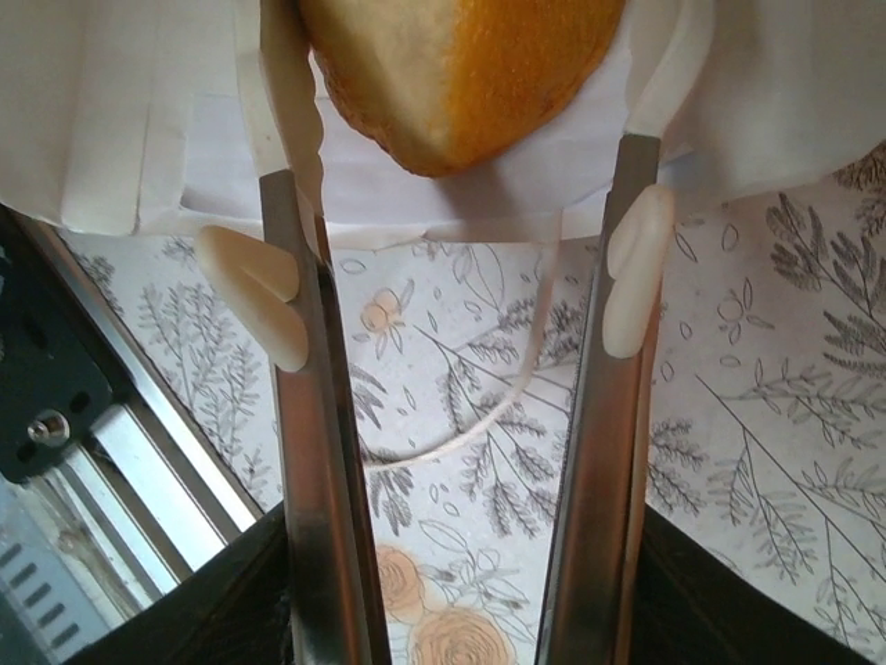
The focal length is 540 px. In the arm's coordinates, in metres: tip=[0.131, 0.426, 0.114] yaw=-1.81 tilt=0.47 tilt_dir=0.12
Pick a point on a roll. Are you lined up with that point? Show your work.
Roll: pixel (457, 69)
Spot straight below the gripper: (504, 416)
Error right in the picture ≈ 0.000 m
Error up in the picture ≈ 0.083 m
Picture right, in the arm's axes = (cos(yaw), sin(yaw)) = (cos(-1.81), sin(-1.81)) = (-0.237, -0.972)
Picture up, in the arm's axes = (-sin(yaw), cos(yaw)) = (0.972, -0.237)
Move = error right * picture right + error up * picture up = 0.000 * (-0.237, -0.972) + 0.083 * (0.972, -0.237) = (0.081, -0.020) m
New position = tip + move = (0.131, 0.426) + (0.081, -0.020) = (0.212, 0.406) m
Distance to move = sqrt(0.081^2 + (-0.020)^2) = 0.083 m
Lined up (within 0.02 m)? 0.083 >= 0.02, so no
